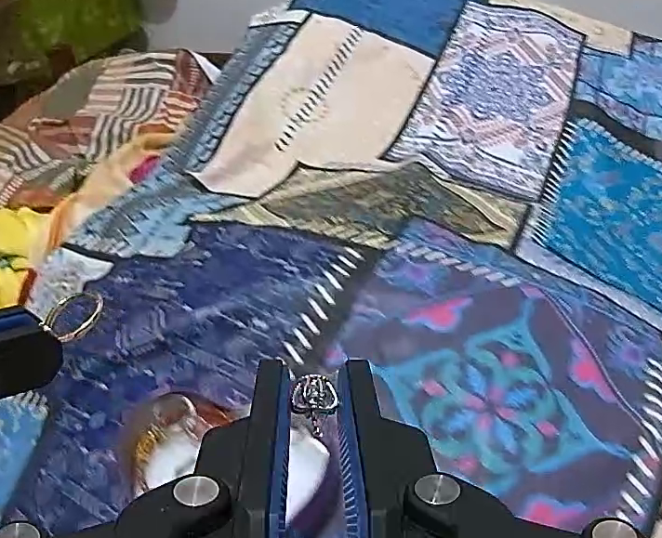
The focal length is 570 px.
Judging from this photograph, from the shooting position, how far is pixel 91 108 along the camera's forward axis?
1.020 meters

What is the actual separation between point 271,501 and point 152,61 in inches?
43.80

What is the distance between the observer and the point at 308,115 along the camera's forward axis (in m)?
0.612

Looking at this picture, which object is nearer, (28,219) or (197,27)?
(28,219)

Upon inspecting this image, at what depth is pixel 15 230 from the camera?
53.4cm

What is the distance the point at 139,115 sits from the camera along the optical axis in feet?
3.195

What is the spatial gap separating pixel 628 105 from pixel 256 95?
0.432 meters

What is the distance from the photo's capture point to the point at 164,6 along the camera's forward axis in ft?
5.472

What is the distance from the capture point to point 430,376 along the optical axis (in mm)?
297

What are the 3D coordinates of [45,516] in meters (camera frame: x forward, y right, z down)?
(0.257, -0.149, 0.133)

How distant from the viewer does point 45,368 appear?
5.78 inches

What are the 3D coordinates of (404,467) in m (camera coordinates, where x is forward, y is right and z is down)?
(0.088, 0.012, 0.032)

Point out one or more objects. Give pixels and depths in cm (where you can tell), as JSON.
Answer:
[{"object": "silver ring", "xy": [314, 393]}, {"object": "gold ring", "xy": [75, 313]}, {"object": "white heart-shaped jewelry dish", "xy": [170, 442], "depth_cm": 26.1}]

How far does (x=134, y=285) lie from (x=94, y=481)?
0.160 meters

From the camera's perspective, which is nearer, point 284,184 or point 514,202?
point 514,202

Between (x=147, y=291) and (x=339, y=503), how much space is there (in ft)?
0.619

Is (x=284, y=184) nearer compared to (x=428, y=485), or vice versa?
(x=428, y=485)

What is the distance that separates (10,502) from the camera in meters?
0.284
